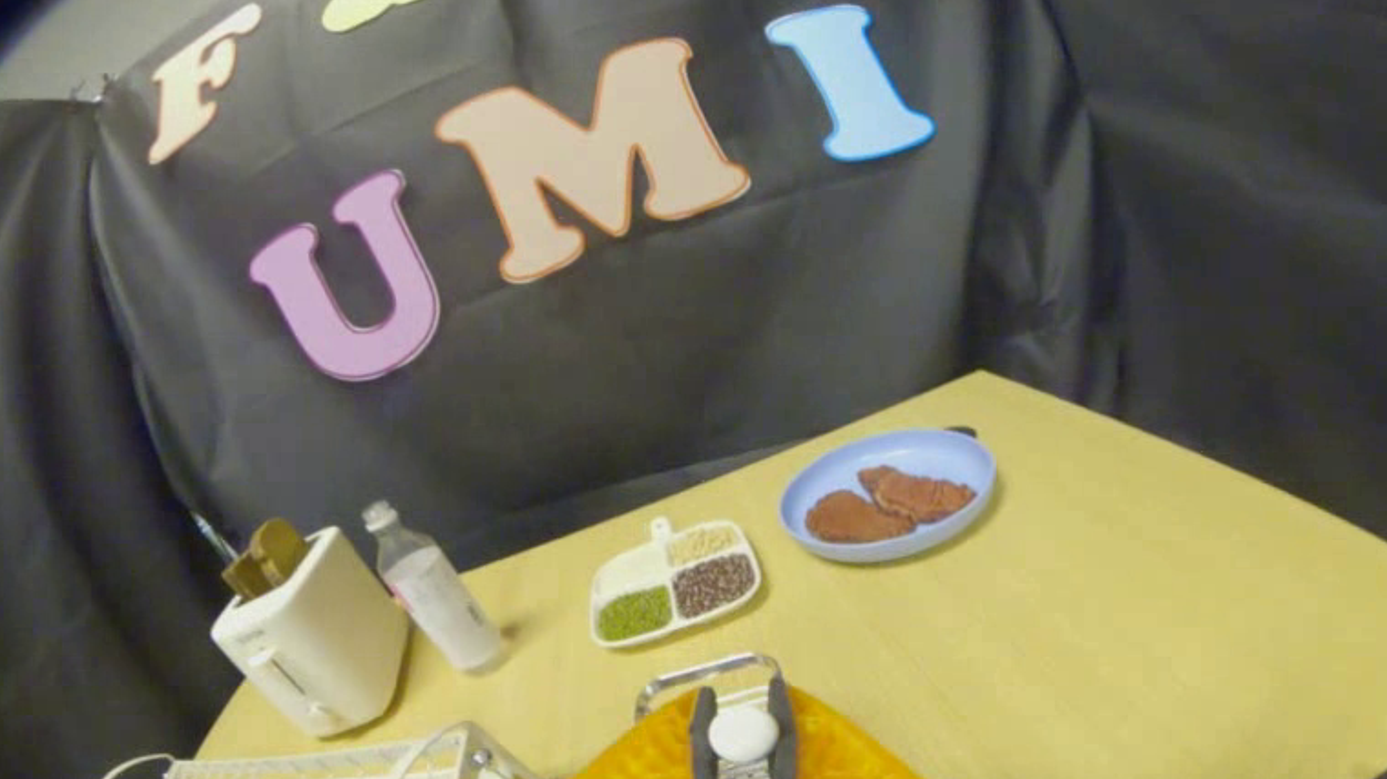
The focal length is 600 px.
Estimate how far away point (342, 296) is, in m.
0.693
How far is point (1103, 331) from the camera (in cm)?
83.2
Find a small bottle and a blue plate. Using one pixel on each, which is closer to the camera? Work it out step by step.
Small bottle: pixel (413, 568), depth: about 45.9 cm
Blue plate: pixel (931, 453), depth: about 56.2 cm
Comparison: 45.9 < 56.2
Answer: small bottle
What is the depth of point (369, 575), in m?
0.600
